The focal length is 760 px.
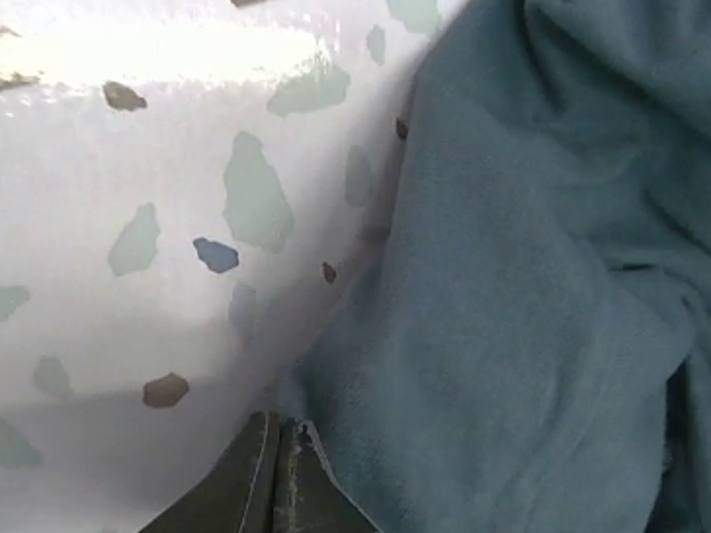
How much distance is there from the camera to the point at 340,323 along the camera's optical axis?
0.174 metres

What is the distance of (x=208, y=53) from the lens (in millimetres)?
156

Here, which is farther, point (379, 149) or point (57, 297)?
point (379, 149)

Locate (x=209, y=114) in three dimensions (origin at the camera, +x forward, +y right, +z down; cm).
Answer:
(15.9, -3.0, -3.1)

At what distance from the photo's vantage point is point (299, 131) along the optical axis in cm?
17.0

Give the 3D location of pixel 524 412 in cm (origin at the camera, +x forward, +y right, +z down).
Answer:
(16.6, 3.7, 3.2)

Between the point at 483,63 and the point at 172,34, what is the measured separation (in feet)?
0.242

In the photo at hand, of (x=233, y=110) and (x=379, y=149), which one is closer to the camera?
(x=233, y=110)

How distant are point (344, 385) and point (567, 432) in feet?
0.172

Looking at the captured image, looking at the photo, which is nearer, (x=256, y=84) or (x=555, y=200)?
(x=256, y=84)

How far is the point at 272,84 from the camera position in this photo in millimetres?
165

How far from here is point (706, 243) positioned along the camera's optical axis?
0.210 m

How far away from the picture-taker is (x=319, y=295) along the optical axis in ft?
0.589

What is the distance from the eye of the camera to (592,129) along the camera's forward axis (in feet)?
0.637

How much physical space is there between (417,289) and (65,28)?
8.6cm

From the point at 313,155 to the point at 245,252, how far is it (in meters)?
0.027

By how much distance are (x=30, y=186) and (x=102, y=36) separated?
32 millimetres

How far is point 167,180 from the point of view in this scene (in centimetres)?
15.6

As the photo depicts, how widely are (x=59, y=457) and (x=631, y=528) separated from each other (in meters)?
0.142

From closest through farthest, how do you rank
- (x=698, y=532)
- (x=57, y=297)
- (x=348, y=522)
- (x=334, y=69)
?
(x=348, y=522) → (x=57, y=297) → (x=334, y=69) → (x=698, y=532)

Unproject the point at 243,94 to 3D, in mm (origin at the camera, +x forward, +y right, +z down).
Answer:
(162, -24, -36)

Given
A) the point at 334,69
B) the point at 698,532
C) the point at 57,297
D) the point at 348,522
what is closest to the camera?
the point at 348,522

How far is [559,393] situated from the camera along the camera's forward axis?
0.168 m
